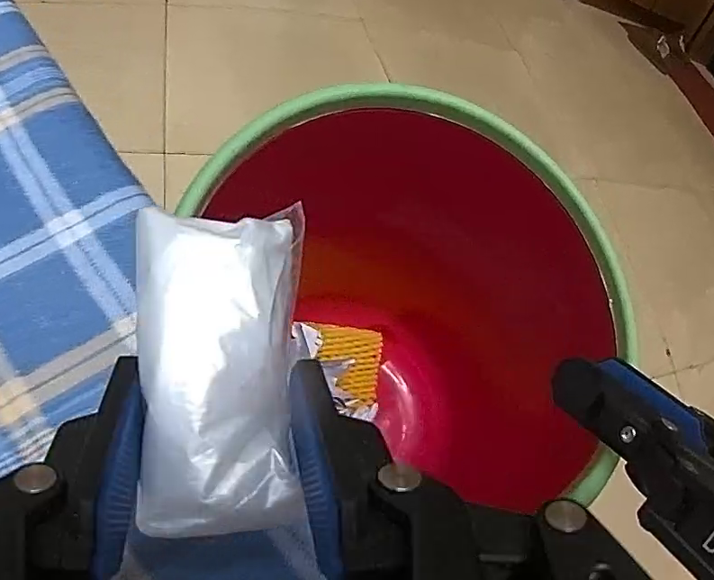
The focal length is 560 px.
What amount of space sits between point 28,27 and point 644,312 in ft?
3.941

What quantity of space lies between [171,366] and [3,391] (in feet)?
0.270

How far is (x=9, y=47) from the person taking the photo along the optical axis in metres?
0.209

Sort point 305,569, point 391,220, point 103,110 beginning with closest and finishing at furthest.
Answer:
point 305,569 → point 391,220 → point 103,110

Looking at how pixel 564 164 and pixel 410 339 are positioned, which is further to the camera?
pixel 564 164

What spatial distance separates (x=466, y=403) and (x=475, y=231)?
14.8cm

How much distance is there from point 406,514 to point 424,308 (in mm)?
382

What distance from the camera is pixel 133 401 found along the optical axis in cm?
9.8

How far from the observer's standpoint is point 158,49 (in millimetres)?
1036

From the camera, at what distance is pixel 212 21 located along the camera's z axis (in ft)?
3.738

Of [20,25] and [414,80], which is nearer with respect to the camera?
[20,25]

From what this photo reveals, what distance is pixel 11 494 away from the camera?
66mm

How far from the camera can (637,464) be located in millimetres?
146

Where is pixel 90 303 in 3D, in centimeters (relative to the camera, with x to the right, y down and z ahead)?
(-8.6, 0.6, 16.6)

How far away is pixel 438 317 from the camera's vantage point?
45.0cm

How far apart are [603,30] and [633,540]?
6.071 ft

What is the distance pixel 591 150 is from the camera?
52.97 inches

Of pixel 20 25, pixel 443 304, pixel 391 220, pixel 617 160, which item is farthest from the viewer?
pixel 617 160

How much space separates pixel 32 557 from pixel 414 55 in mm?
1402

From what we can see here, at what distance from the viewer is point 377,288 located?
1.500 feet

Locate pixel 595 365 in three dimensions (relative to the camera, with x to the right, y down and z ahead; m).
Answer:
(0.084, 0.027, 0.178)

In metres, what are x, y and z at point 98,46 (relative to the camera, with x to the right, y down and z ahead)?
(-0.529, -0.515, 0.991)

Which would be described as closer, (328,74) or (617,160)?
(328,74)
